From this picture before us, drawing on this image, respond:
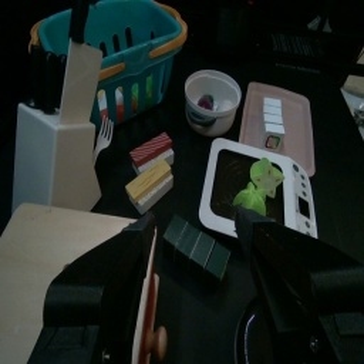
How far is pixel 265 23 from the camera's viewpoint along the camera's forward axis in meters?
0.670

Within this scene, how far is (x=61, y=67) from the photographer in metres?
0.251

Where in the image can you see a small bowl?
(214,93)

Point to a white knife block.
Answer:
[50, 142]

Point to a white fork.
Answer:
(101, 135)

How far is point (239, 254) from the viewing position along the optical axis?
353 millimetres

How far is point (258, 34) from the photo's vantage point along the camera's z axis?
68.0 cm

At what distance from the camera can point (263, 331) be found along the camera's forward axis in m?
0.286

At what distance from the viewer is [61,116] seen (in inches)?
10.61

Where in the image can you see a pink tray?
(298,127)

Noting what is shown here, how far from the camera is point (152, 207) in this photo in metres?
0.393

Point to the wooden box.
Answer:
[40,256]
